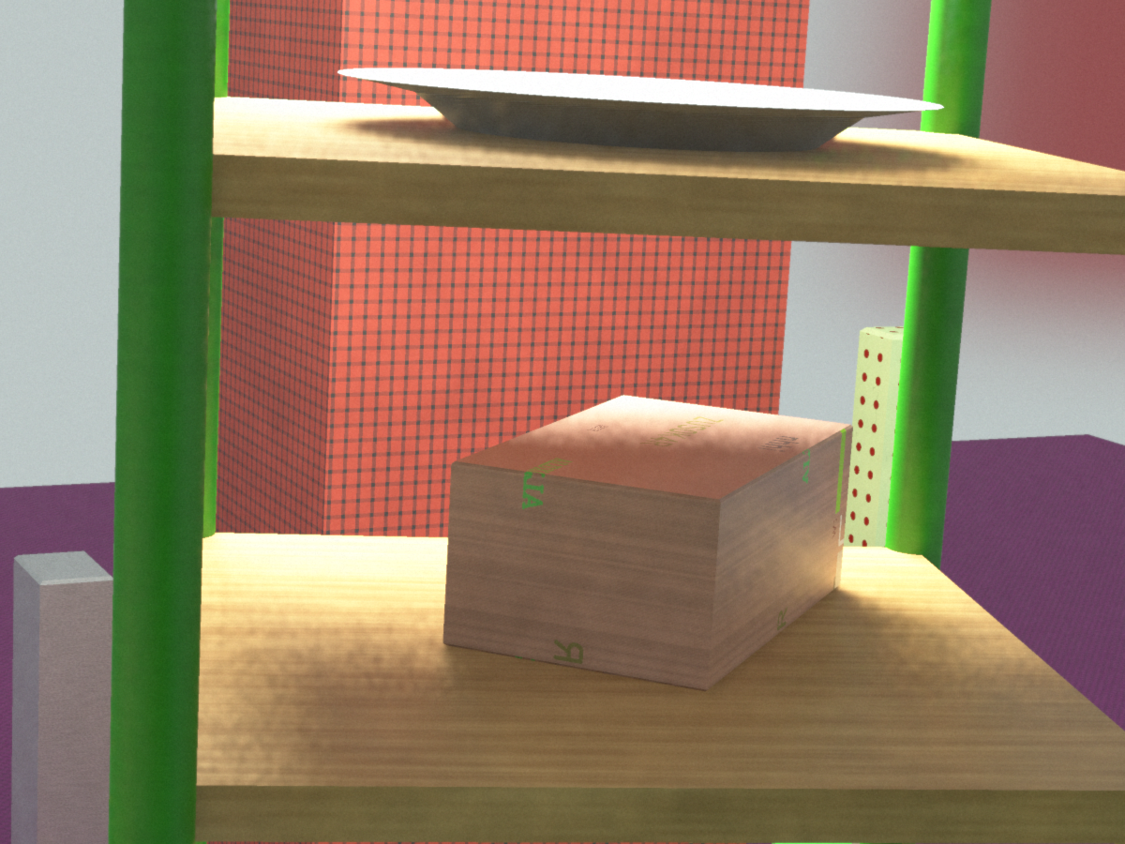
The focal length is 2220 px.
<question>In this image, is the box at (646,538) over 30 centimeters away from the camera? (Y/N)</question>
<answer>Y</answer>
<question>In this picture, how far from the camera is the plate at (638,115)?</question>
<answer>60 centimeters</answer>
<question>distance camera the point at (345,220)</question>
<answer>52 centimeters</answer>
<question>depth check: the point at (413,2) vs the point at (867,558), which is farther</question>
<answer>the point at (413,2)</answer>
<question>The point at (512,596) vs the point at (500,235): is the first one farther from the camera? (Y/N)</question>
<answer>N</answer>
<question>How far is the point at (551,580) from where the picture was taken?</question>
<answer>65 centimeters</answer>
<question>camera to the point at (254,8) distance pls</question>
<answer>188 centimeters</answer>
